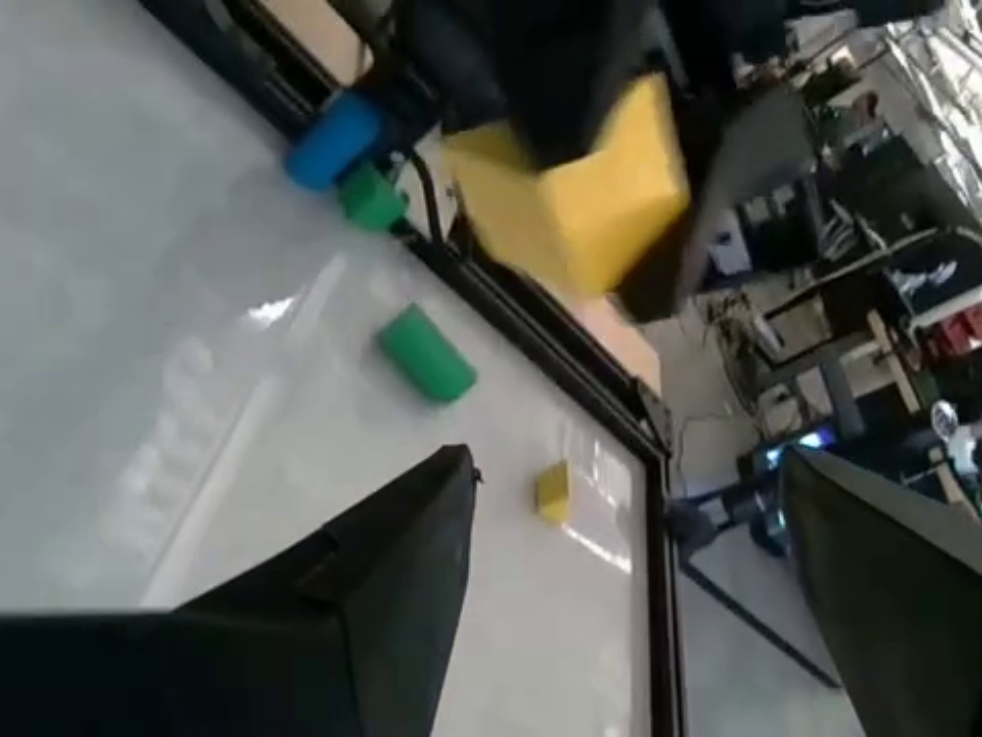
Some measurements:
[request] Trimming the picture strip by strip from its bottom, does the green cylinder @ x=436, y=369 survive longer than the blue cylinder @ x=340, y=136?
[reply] No.
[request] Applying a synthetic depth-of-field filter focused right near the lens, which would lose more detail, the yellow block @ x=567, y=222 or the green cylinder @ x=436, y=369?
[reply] The green cylinder.
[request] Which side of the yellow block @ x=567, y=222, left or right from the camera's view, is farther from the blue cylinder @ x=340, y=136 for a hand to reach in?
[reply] Right.
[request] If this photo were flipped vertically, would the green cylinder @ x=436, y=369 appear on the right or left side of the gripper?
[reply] Left.
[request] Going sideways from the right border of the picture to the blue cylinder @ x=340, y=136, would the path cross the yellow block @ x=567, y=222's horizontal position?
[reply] Yes.
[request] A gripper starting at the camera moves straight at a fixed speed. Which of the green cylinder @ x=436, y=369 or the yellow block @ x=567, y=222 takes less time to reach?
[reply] The yellow block.
